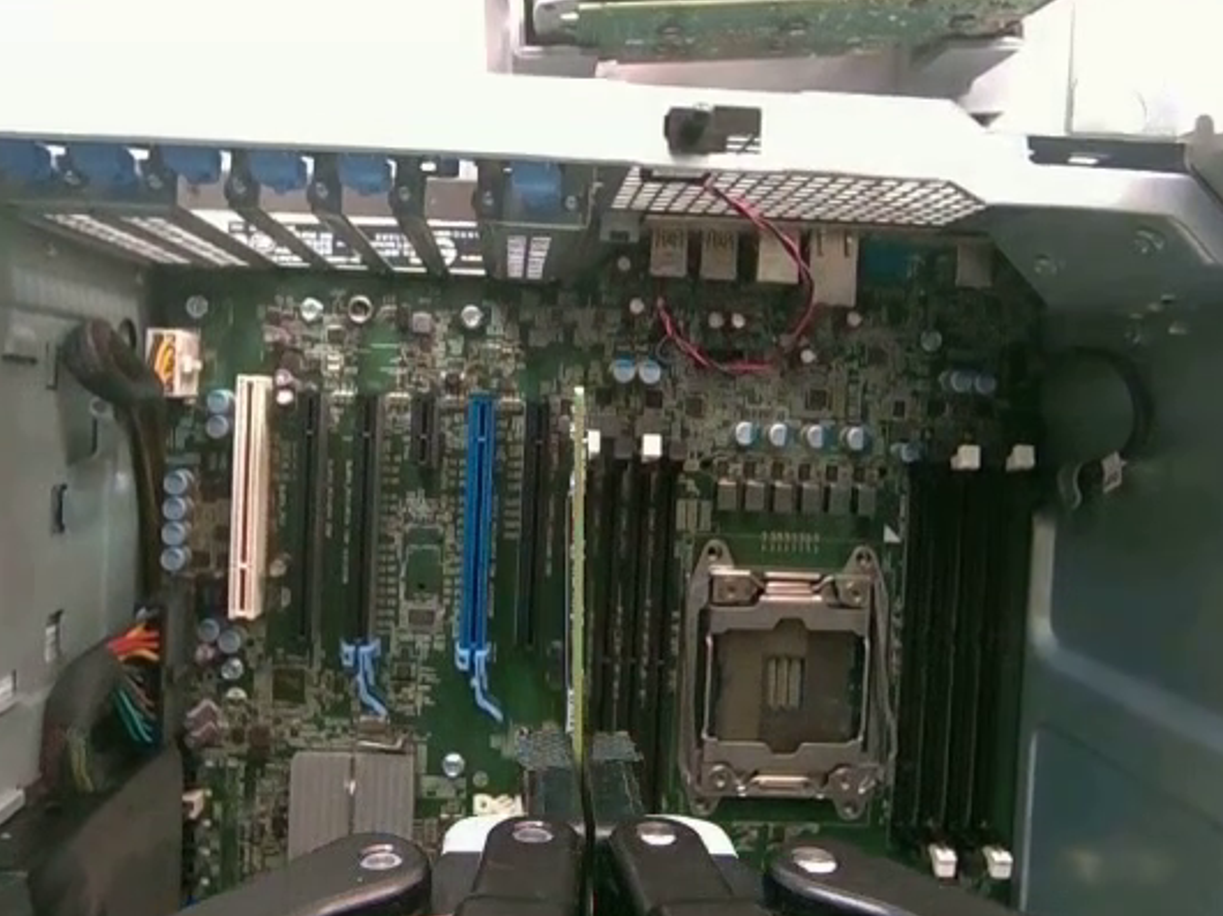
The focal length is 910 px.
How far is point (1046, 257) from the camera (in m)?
0.27
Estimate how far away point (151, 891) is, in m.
0.28
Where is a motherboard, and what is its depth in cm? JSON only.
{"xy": [478, 515], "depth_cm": 32.9}
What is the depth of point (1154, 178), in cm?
20.3
